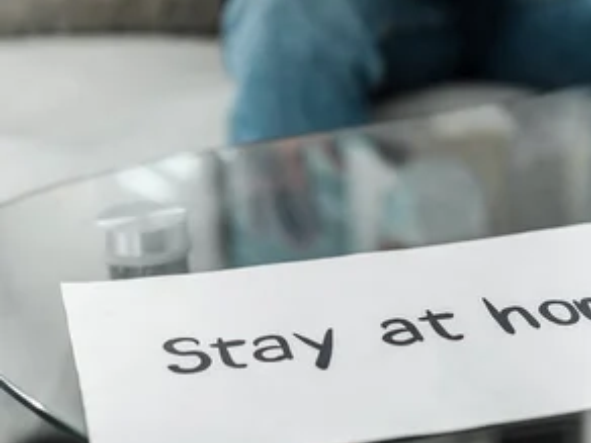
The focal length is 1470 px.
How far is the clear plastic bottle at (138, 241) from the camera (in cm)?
74.0
